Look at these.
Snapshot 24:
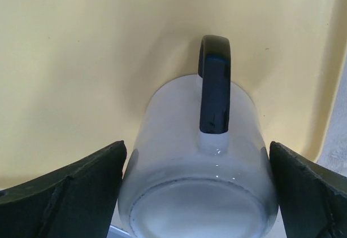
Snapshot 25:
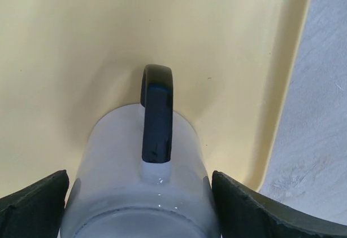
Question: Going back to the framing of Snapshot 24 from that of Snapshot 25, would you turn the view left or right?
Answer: left

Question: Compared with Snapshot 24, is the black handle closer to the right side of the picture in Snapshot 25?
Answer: no

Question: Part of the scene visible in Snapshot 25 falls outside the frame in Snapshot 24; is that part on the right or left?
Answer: right

